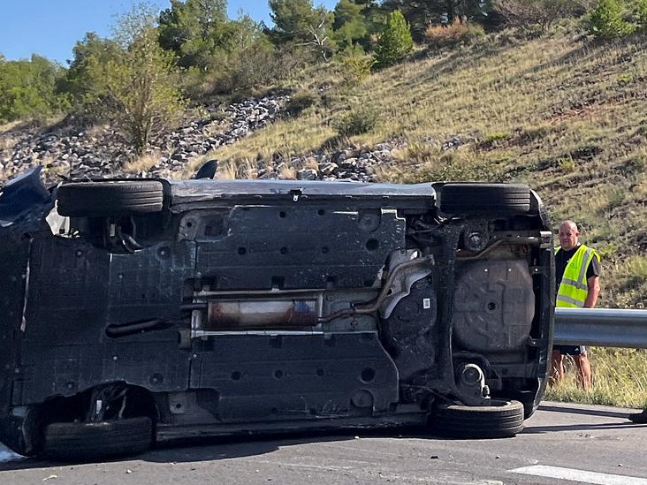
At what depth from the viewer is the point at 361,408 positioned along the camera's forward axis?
702 centimetres

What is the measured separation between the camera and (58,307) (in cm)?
637

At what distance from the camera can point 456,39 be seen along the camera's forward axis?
47.7 meters

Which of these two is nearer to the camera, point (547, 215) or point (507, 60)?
point (547, 215)

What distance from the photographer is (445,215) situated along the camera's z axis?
713cm

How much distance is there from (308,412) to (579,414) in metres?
2.83

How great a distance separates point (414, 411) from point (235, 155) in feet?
102

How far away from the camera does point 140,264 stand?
21.3 feet

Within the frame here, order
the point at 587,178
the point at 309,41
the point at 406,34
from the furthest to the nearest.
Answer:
the point at 309,41 > the point at 406,34 > the point at 587,178

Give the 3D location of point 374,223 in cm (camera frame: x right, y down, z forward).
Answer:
(30, -11, 687)

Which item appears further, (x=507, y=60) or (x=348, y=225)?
(x=507, y=60)

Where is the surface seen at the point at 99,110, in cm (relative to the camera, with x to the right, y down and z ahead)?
(-899, -529, 4641)

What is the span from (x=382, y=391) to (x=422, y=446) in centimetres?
42

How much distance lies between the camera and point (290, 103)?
45.0m

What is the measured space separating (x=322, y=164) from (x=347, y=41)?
82.9 feet

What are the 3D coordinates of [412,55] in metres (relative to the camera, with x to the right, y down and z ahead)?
(3.71, -7.83, 47.94)

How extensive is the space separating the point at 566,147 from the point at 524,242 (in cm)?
2105

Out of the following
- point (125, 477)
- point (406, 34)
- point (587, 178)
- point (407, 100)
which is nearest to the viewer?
point (125, 477)

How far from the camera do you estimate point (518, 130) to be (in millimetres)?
30683

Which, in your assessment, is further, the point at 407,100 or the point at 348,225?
the point at 407,100

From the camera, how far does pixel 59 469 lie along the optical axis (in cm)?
656

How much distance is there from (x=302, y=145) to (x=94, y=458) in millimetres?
30099

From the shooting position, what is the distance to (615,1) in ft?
133
